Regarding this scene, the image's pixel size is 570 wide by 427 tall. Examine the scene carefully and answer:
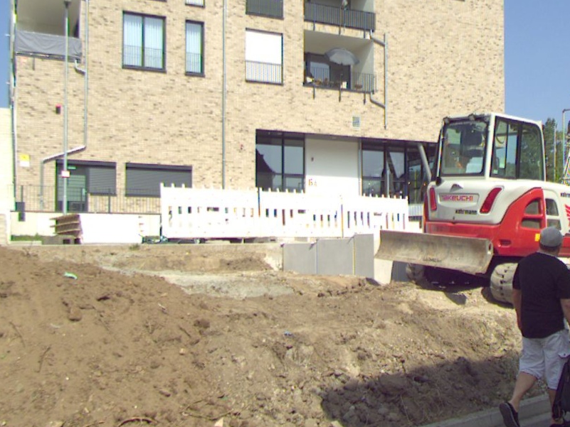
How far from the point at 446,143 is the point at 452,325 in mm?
3771

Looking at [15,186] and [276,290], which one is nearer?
[276,290]

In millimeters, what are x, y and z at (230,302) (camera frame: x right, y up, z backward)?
(-568, -907, -7494)

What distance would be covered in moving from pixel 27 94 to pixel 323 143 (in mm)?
14475

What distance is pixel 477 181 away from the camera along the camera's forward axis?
9242 mm

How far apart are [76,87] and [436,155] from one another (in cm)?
2305

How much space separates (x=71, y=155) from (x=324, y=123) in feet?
39.0

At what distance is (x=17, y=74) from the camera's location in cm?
2959

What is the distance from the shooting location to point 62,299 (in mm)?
6000

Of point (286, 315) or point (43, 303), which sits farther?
point (286, 315)

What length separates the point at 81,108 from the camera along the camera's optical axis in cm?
3046

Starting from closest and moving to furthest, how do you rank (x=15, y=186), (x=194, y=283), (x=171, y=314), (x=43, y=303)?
1. (x=43, y=303)
2. (x=171, y=314)
3. (x=194, y=283)
4. (x=15, y=186)

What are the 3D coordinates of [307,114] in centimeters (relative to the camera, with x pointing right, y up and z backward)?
(114, 462, -3439)

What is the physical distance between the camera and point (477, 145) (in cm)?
1020

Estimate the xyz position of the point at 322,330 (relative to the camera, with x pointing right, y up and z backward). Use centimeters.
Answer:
(37, -113, -706)

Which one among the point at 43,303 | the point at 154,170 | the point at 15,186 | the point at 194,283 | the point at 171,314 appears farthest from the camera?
the point at 154,170

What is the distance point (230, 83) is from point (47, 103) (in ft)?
26.4

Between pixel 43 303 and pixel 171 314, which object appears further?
pixel 171 314

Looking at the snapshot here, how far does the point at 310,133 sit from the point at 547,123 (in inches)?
1043

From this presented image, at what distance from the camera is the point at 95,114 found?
30.7m

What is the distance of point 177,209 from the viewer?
13.2 metres

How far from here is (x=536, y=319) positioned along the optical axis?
5621 millimetres

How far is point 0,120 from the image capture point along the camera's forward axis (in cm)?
3697
